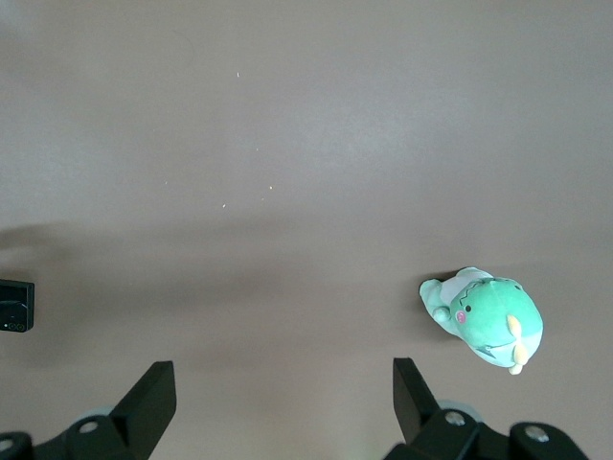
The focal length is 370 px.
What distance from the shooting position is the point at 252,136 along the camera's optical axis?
574 mm

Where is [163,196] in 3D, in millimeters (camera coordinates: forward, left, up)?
(588, 232, 55)

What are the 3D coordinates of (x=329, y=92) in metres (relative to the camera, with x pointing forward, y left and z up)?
(0.563, -0.032, 0.212)

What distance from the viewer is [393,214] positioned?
594 millimetres

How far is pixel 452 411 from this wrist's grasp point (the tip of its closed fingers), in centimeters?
7.9

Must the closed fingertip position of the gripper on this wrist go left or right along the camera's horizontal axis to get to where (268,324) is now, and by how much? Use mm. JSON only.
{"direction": "left", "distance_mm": 57}

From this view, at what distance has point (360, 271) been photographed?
0.609m

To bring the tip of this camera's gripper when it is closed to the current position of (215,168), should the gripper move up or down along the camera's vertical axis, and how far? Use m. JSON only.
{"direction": "up", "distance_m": 0.159}

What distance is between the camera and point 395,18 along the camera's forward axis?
0.546m

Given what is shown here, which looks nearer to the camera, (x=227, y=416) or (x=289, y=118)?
(x=289, y=118)

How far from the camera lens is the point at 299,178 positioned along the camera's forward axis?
1.917ft

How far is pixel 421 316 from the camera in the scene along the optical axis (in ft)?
2.034

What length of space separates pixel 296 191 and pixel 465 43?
1.106ft

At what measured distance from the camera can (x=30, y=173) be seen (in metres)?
0.581

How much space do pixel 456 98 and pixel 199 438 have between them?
2.351 ft

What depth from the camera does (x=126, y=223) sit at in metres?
0.595

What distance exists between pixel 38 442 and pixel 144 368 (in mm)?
240

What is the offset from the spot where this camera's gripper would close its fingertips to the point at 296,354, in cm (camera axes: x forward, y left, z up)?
(46.7, 1.0, -14.9)

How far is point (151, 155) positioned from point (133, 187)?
0.059 meters

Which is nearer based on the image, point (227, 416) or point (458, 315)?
point (458, 315)

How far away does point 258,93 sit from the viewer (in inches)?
22.17

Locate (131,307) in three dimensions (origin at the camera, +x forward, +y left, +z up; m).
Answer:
(0.616, 0.296, -0.126)

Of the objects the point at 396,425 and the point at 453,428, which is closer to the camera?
the point at 453,428

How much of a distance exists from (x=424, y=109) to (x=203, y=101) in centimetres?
33.9

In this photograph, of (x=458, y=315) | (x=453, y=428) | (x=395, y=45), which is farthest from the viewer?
(x=395, y=45)

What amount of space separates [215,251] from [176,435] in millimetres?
345

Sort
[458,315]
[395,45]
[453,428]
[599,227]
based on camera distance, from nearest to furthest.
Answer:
[453,428] → [458,315] → [395,45] → [599,227]
